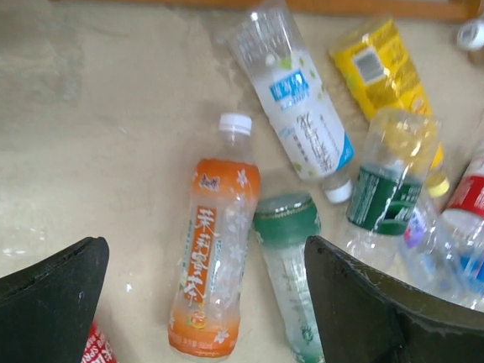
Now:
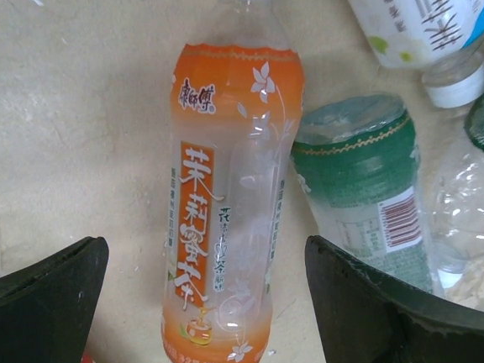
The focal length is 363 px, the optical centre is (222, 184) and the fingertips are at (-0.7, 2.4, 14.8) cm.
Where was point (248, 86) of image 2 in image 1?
[235, 179]
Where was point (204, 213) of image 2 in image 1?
[208, 244]
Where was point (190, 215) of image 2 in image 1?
[199, 246]
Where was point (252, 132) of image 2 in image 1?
[236, 201]
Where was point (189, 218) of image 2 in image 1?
[198, 248]
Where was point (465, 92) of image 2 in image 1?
[343, 194]
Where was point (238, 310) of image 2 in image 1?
[222, 306]
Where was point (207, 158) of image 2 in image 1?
[212, 213]
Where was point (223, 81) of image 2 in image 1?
[223, 176]
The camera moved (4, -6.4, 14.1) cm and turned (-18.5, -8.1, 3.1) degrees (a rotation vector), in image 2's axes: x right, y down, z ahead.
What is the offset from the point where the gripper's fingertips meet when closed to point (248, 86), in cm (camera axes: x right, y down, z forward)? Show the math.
Match in image 1: (235, 179)
Lens distortion: small
With the camera's turn undone = (235, 179) rotated by (18.5, 8.1, -3.1) degrees = (286, 53)
Disparity in x = 286 - 248 = 38 px
Pixels from centre = 286 - 222 = 64 px
Depth = (focal length · move right - pixels from centre · move ahead) / disparity = (363 · 4 - 64 · 14.1) / 38 = (1452 - 902.4) / 38 = 549.6 / 38 = 14.5 cm
Right of the camera = (x - centre x) · depth / focal length = (248 - 222) · 14.5 / 363 = 1.0 cm
Down from the camera = (y - centre y) · depth / focal length = (86 - 184) · 14.5 / 363 = -3.9 cm
Offset = (right, down, depth) - fingertips = (1.0, -3.9, 14.5) - (-0.7, 2.4, 14.8) = (1.7, -6.3, -0.3) cm
If I closed now, would that point be between the fingertips? no
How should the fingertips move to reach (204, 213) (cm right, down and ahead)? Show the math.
Match in image 1: (208, 244)
Lens distortion: small
With the camera's turn undone = (208, 244) rotated by (18.5, 8.1, -3.1) degrees = (260, 125)
Disparity in y = 125 - 213 = -88 px
Pixels from centre = 125 - 184 = -59 px
Depth = (focal length · move down - pixels from centre · move ahead) / disparity = (363 · (-6.4) - (-59) · 14.1) / (-88) = (-2323.2 - (-831.9)) / (-88) = -1491.3 / (-88) = 16.9 cm
Right of the camera = (x - centre x) · depth / focal length = (204 - 222) · 16.9 / 363 = -0.8 cm
Down from the camera = (y - centre y) · depth / focal length = (213 - 184) · 16.9 / 363 = 1.4 cm
Offset = (right, down, depth) - fingertips = (-0.8, 1.4, 16.9) - (-0.7, 2.4, 14.8) = (-0.1, -1.0, 2.1) cm
If I closed now, would that point be between the fingertips? no
